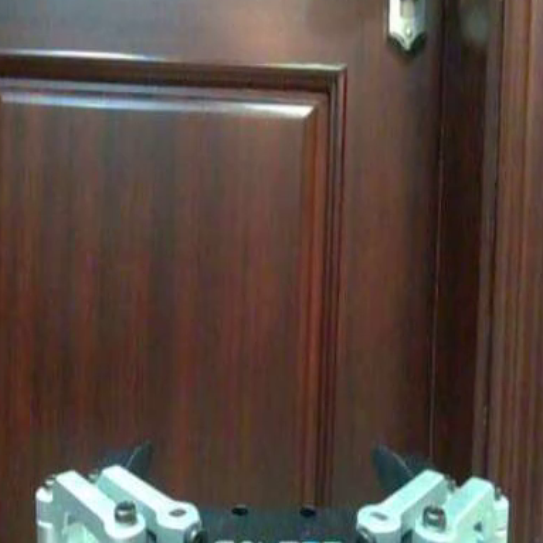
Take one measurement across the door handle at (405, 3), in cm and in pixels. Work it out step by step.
True span ≈ 4.2 cm
Edge pixels: (389, 3), (426, 4)
Span in the image = √((426 - 389)² + (4 - 3)²) = 37 px
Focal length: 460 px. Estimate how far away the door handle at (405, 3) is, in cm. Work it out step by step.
Distance = focal length × true span / span in the image = 460 × 4.2 / 37 = 52.2 cm
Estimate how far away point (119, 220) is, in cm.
53.2
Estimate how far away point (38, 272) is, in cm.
53.1
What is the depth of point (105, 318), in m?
0.533
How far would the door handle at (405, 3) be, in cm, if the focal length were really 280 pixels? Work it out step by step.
Distance = focal length × true span / span in the image = 280 × 4.2 / 37 = 31.8 cm
